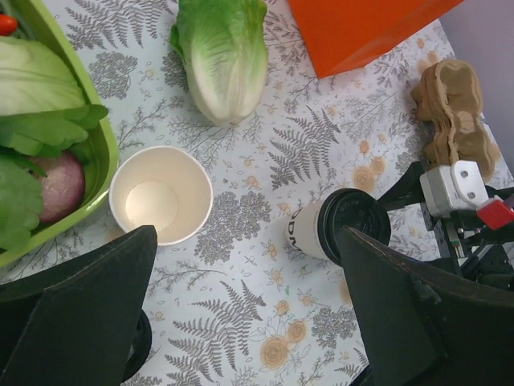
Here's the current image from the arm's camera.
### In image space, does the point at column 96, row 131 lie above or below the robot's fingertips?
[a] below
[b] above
b

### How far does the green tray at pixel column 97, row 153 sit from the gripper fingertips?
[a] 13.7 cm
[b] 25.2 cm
b

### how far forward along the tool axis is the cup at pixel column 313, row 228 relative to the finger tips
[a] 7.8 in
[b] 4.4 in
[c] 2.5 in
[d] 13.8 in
b

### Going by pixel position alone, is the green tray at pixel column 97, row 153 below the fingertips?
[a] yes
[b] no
b

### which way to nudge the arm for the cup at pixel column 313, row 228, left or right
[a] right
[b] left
a

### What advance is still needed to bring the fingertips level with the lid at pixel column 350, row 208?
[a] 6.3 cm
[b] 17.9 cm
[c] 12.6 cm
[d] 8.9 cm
c

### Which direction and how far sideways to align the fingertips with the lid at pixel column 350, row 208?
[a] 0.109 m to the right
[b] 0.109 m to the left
a

